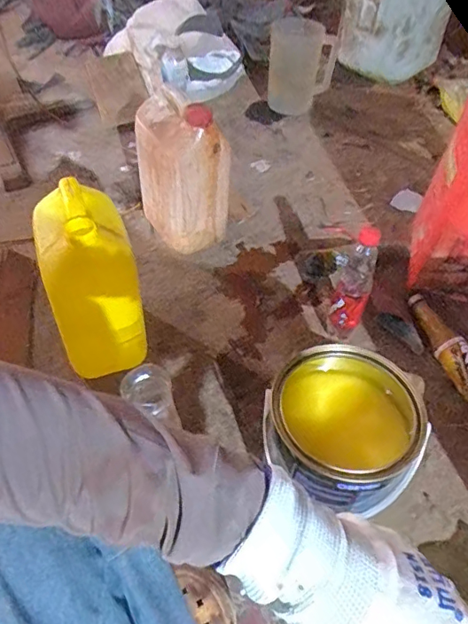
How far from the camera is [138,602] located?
28.1cm

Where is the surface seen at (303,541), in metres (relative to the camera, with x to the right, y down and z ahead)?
(0.032, 0.104, 0.225)

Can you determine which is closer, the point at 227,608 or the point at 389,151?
the point at 227,608

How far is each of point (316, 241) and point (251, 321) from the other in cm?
26.1

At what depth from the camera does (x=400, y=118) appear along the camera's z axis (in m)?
1.383

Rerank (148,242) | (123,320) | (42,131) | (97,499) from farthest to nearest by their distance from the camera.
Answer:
(42,131)
(148,242)
(123,320)
(97,499)

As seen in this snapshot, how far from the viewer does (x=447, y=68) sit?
1.530 metres

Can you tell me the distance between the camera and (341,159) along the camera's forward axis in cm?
125.0

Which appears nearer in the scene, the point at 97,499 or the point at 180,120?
the point at 97,499

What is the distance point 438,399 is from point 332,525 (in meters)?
0.652

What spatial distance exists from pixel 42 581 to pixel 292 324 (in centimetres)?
68.9

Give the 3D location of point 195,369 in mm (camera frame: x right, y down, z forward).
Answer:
(-64, 95, 826)

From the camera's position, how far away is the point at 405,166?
1227 millimetres

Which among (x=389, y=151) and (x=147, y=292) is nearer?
(x=147, y=292)

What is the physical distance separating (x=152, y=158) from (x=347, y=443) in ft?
1.986

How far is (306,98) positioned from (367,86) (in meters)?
0.260

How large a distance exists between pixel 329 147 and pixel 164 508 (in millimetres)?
1217

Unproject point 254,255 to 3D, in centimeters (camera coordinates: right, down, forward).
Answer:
(4.3, -11.6, 102.5)

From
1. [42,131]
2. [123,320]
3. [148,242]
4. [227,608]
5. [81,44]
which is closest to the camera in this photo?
[227,608]

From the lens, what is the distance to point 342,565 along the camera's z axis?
0.744 feet

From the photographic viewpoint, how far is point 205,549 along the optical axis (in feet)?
0.721

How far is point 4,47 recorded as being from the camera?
1.726 metres

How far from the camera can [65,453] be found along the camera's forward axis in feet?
0.706
